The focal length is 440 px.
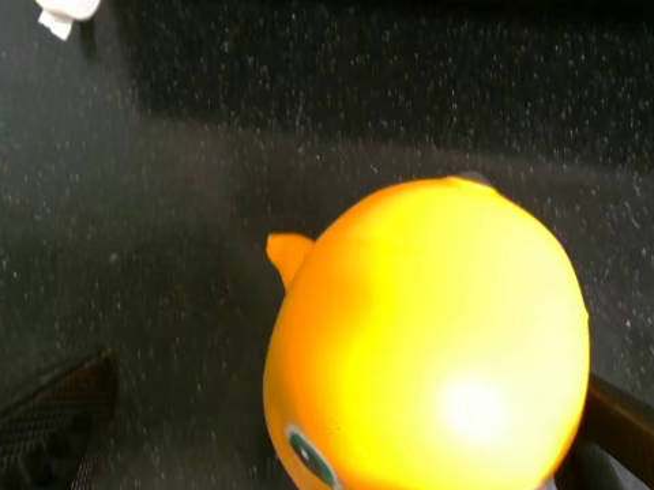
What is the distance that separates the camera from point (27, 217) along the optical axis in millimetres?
233

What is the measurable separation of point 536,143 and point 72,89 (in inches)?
10.38

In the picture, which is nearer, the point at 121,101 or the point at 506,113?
the point at 506,113

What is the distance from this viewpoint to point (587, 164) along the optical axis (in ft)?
0.712

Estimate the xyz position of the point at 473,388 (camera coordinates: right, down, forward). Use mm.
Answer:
(22, 22, 69)

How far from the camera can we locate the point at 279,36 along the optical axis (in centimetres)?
25.7

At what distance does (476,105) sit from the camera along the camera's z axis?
0.232 metres

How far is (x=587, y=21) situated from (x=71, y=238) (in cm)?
30.0

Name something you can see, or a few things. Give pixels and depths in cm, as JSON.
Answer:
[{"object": "round orange toy", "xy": [427, 339], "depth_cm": 7.0}]

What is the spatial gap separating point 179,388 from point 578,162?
0.217m

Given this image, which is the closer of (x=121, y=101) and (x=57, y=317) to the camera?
(x=57, y=317)

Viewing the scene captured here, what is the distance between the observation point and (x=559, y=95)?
23.0cm

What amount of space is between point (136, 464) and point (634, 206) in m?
0.253

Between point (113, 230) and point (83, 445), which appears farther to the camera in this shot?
point (113, 230)

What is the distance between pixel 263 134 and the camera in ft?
0.778

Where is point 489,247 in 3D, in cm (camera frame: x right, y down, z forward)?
(2.8, 0.0, 7.8)

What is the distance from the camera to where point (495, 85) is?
23.5 centimetres

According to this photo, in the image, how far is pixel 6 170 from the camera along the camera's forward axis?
0.244 metres
